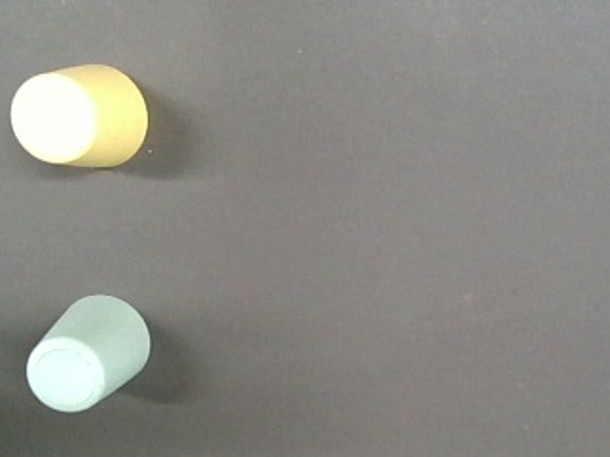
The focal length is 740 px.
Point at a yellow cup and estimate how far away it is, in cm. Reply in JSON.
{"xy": [82, 114], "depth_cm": 46.7}
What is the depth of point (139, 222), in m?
0.568
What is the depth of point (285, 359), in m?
0.594
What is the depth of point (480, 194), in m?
0.556
